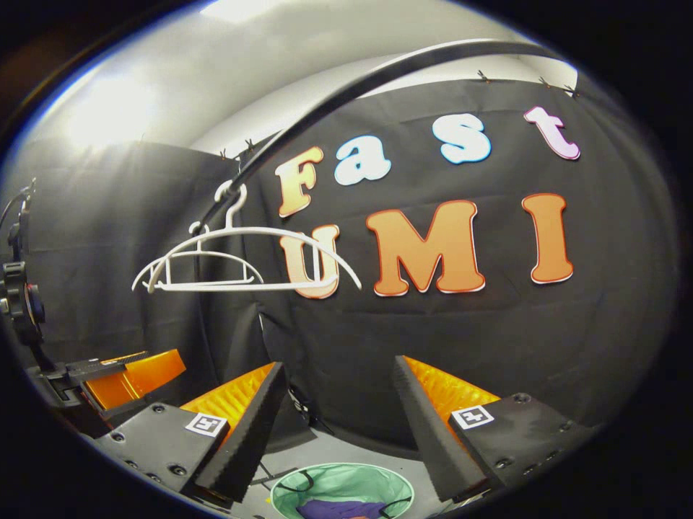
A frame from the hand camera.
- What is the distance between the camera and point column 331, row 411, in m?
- It's roughly 0.962 m from the lens.
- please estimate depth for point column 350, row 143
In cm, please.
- 86.7 cm, roughly.
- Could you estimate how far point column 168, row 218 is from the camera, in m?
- Looks like 0.866 m.
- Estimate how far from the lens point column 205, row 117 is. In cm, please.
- The depth is 166.6 cm.
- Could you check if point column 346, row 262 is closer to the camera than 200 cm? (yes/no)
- yes
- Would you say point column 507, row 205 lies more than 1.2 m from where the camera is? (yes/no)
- no
